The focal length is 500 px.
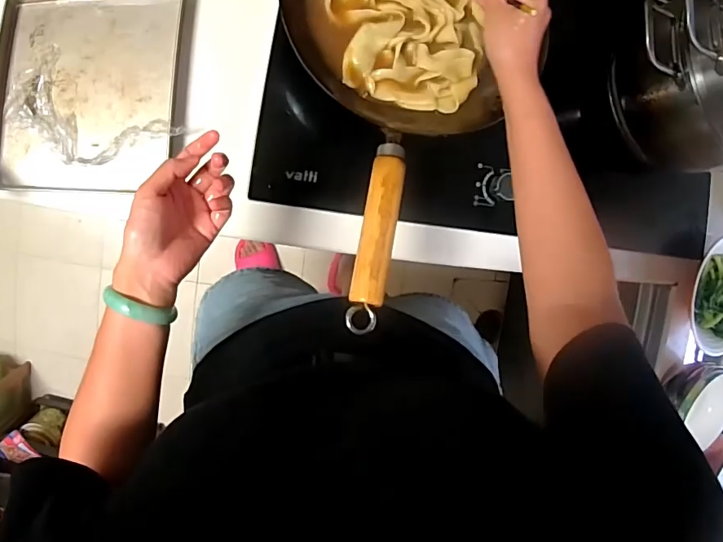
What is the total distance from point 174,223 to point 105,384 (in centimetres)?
15.4

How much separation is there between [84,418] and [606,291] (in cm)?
45.2

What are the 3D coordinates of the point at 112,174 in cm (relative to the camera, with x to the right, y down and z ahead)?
(-31.9, -11.5, 57.5)

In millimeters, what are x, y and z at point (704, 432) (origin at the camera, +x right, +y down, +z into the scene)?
(648, 334, 754)

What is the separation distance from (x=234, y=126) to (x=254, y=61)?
9.0 centimetres

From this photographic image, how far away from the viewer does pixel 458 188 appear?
0.736 meters

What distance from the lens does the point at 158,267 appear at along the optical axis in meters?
0.386

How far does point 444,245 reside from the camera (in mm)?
683

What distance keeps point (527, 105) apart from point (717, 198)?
62.6cm

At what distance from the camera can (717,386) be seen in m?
0.727

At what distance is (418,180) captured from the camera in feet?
2.619

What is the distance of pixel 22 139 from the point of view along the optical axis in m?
0.558

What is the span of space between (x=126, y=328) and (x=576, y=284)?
37.0 cm

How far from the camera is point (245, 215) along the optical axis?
0.617m

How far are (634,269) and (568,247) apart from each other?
616 mm

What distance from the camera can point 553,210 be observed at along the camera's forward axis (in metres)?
0.412

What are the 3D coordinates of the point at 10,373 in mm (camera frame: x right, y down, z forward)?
(-1091, 371, 1276)

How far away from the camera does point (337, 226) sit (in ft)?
2.096
